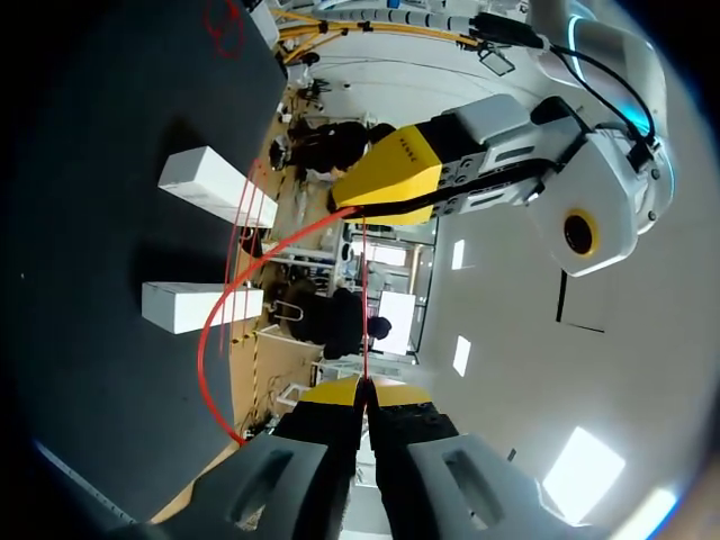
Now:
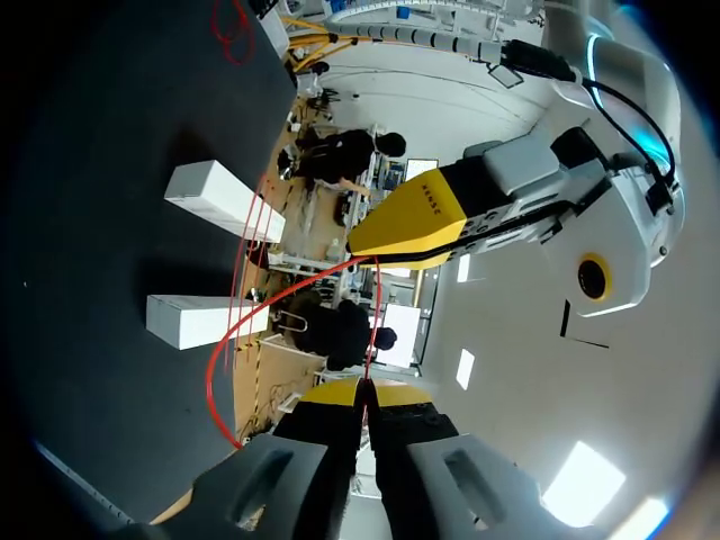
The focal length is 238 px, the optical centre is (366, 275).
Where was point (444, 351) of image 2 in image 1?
[441, 338]
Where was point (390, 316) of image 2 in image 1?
[386, 305]
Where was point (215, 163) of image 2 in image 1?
[207, 149]
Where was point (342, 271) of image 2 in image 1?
[336, 259]
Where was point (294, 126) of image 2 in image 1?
[285, 117]
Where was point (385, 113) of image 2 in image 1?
[376, 102]
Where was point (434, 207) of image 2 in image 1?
[411, 156]
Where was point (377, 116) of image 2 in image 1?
[368, 105]
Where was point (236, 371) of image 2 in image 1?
[233, 364]
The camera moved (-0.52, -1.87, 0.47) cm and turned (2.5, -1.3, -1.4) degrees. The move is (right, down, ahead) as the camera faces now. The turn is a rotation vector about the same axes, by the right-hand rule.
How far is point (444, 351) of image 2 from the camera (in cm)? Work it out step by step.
Same point in image 1: (441, 338)
Lens distortion: too large to triangulate
Depth ≈ 481.7 cm
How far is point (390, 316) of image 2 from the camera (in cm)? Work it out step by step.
Same point in image 1: (386, 305)
Lens distortion: small
Corrected for the turn = (386, 305) rotated by (-2.5, 1.3, 1.4) degrees = (391, 316)
Disparity in x = 391 − 390 = 1 px, too small to triangulate
Depth ≈ 236.1 cm
